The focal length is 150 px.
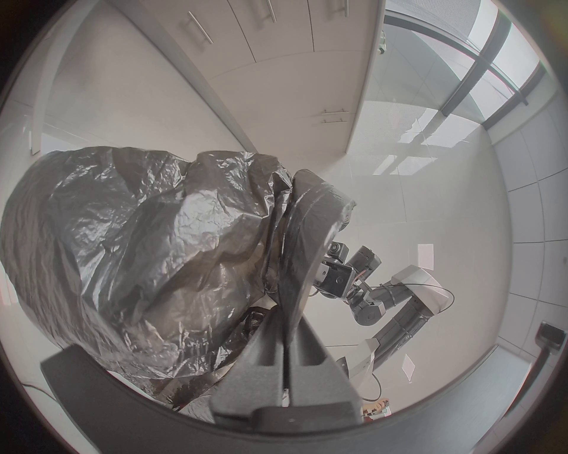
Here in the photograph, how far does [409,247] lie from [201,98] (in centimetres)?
160.0

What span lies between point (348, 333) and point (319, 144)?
1405mm

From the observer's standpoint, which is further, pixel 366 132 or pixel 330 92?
pixel 366 132

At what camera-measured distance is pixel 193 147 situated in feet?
1.858

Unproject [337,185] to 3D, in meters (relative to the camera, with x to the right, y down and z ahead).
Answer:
(0.397, -0.316, 1.081)

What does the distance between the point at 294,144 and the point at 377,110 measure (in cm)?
90.8

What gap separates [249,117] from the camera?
0.719m

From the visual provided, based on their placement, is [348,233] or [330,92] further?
[348,233]

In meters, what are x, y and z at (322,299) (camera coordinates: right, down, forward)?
(0.274, 0.511, 1.017)

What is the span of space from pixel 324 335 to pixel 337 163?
4.301 feet

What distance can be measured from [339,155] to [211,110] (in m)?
0.936

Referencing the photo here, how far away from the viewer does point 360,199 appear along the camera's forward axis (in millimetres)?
1036

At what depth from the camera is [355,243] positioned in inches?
40.24

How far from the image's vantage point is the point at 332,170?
109.5cm

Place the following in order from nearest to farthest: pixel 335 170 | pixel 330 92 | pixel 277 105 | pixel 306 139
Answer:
pixel 330 92 < pixel 277 105 < pixel 306 139 < pixel 335 170

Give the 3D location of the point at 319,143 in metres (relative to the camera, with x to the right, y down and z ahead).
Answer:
(0.253, -0.599, 0.987)

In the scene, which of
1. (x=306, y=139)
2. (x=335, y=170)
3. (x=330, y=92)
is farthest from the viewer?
(x=335, y=170)

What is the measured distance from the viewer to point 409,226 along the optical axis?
94.2cm

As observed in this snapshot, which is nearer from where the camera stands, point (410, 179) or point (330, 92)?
point (330, 92)

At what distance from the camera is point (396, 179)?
0.986 m

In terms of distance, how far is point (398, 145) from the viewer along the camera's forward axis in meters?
0.992

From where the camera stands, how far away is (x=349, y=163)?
3.512 ft

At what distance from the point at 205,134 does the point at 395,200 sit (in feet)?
4.258
